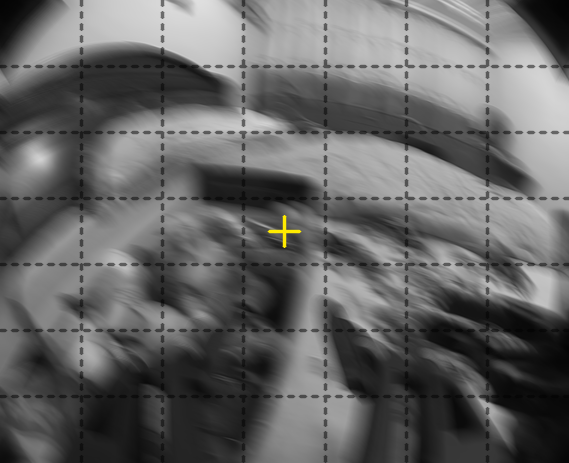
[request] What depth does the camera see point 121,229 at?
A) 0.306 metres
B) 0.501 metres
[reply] A)
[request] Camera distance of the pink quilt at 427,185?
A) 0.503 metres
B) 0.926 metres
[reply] A)
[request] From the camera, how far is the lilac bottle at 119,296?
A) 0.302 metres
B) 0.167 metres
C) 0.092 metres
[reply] B)
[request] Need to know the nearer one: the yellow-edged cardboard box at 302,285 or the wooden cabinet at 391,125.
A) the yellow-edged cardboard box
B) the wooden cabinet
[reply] A)
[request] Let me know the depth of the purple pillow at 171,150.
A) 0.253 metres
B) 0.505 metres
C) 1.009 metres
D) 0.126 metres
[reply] B)
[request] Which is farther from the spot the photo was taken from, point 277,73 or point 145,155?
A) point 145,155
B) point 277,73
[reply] B)
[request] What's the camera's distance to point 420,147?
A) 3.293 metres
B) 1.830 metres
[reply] B)
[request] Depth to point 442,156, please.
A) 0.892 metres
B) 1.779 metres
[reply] B)
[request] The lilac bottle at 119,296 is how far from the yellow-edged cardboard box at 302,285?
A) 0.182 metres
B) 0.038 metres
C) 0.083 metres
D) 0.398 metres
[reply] A)
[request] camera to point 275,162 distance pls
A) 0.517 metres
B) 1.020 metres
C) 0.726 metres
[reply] A)
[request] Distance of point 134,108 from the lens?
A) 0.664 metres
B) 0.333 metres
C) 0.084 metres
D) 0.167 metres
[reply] A)
